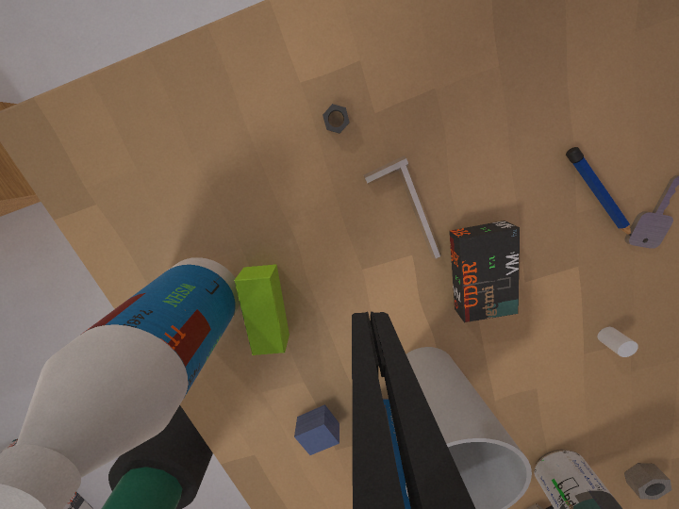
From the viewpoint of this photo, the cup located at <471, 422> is 18.6 cm away.
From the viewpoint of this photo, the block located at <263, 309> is 22.8 cm away.
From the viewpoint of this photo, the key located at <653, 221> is 22.8 cm away.
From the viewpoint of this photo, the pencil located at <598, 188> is 21.5 cm away.
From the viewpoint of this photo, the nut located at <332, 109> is 19.5 cm away.
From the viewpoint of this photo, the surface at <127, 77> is 19.6 cm away.
